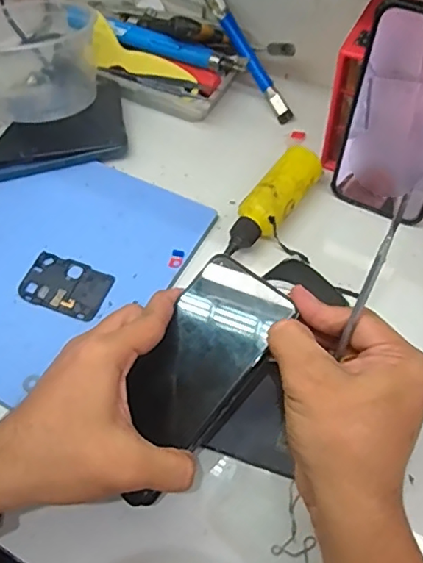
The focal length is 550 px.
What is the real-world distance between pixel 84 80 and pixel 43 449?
0.358 meters

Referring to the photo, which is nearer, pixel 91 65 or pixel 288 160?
pixel 288 160

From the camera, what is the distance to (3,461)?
282 mm

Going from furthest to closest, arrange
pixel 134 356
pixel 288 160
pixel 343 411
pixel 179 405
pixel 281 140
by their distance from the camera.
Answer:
pixel 281 140, pixel 288 160, pixel 179 405, pixel 134 356, pixel 343 411

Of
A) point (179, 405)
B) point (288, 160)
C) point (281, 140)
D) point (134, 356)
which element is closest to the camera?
point (134, 356)

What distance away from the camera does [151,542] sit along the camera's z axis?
346 mm

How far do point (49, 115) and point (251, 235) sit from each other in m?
0.206

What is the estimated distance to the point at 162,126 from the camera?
1.766 ft

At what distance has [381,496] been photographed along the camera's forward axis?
268mm

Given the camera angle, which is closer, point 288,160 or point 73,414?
point 73,414

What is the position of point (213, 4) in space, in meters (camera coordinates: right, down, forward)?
(0.002, -0.252, 0.515)

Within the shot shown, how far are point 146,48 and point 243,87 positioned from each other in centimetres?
10.1

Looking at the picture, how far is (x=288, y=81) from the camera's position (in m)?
0.558

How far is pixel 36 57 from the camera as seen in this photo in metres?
0.532

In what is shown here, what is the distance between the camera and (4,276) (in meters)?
0.441

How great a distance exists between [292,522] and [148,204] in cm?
27.5

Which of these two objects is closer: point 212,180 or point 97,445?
point 97,445

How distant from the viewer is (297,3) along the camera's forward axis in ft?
1.656

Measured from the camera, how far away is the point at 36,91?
0.518m

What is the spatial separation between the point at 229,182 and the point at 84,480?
301 millimetres

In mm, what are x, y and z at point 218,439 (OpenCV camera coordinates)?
(4, 109, 376)

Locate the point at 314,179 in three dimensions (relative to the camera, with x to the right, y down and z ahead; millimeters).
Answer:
(84, -83, 462)

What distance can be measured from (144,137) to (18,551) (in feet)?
1.189
